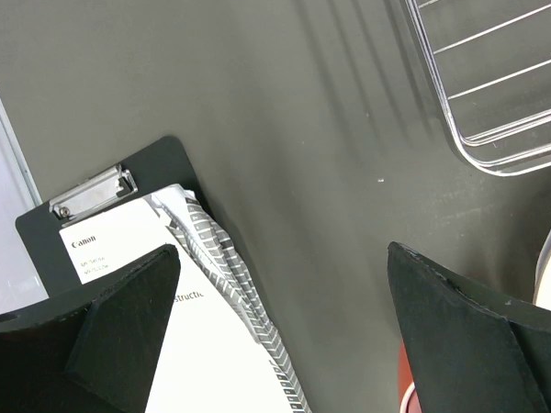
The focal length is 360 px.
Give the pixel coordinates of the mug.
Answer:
(405, 379)

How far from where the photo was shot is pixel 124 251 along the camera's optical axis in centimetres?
32.8

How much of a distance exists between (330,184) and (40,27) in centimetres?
30.0

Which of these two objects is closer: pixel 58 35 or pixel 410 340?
pixel 410 340

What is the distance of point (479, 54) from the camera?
0.236 m

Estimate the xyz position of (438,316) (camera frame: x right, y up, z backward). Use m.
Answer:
(0.045, -0.031, -0.099)

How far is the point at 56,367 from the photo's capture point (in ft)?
0.231

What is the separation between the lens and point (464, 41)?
23.7cm

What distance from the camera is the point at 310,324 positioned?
0.995ft

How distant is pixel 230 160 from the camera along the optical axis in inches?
11.73

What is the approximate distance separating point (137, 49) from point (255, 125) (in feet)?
0.407

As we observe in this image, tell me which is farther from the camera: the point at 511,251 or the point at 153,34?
the point at 153,34

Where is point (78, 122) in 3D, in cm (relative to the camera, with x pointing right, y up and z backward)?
(-18.4, 7.8, -33.3)

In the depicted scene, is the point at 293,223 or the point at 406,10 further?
the point at 293,223

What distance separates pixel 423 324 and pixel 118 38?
1.060ft

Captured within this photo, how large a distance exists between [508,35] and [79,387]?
0.951 feet

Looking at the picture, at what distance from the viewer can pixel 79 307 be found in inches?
3.23

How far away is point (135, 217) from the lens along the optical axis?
1.006 ft
